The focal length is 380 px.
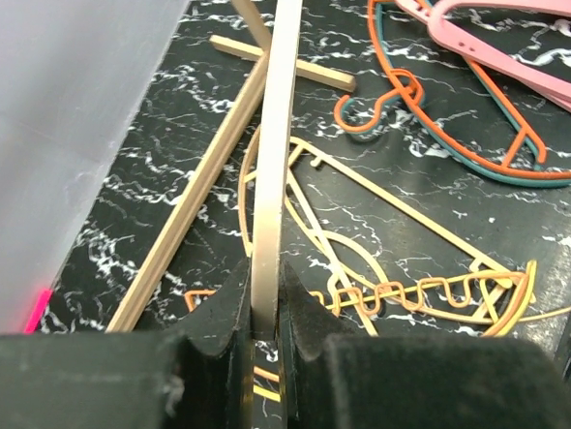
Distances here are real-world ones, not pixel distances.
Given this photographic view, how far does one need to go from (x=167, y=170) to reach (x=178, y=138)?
0.058 metres

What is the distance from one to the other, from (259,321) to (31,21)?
24.40 inches

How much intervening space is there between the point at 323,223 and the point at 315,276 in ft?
0.236

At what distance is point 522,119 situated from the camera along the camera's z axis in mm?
446

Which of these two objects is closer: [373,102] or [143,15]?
[373,102]

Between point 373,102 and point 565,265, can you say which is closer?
point 565,265

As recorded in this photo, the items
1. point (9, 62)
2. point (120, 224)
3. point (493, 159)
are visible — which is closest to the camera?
point (493, 159)

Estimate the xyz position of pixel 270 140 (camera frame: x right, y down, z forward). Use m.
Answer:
(-0.004, -0.021, 0.109)

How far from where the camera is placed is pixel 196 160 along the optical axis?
0.616 m

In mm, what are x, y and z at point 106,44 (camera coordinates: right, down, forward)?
(-297, -283, 620)

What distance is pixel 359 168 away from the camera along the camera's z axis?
0.516 meters

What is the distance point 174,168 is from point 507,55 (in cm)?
50.0

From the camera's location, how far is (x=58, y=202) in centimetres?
64.0

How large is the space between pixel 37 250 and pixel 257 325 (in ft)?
2.199

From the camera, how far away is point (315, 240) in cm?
50.0

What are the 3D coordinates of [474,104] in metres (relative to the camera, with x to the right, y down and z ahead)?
(0.238, -0.139, 0.486)

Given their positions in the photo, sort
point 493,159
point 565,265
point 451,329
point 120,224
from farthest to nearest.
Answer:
1. point 120,224
2. point 493,159
3. point 565,265
4. point 451,329

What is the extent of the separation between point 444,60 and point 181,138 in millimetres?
415

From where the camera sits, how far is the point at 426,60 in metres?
0.523

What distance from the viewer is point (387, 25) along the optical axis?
55.8 cm

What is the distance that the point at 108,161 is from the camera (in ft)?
2.243

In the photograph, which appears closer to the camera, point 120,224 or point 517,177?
point 517,177

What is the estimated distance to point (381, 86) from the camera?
0.536 metres
